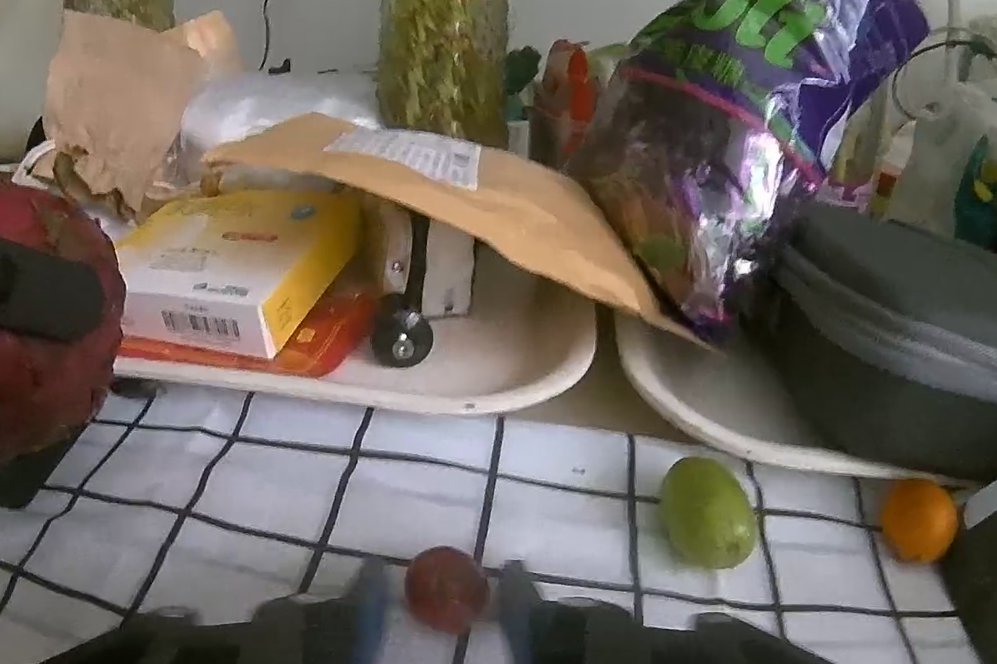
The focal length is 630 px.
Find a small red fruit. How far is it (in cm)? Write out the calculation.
Position in the image: (443, 582)
Edge pixels: (414, 558), (474, 618)
Size in pixels = √((474 - 414)² + (618 - 558)²) = 85 px
Actual size ≈ 2.2 cm
Distance = focal length · actual size / size in pixels = 630 · 2.2 / 85 = 16.3 cm
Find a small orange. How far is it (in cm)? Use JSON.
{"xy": [920, 519], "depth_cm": 16.3}
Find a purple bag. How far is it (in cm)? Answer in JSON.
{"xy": [731, 102], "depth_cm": 20.2}
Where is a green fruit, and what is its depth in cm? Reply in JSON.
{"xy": [708, 515], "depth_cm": 16.7}
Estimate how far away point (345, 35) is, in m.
0.731
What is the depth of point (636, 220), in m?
0.240
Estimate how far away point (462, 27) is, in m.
0.277
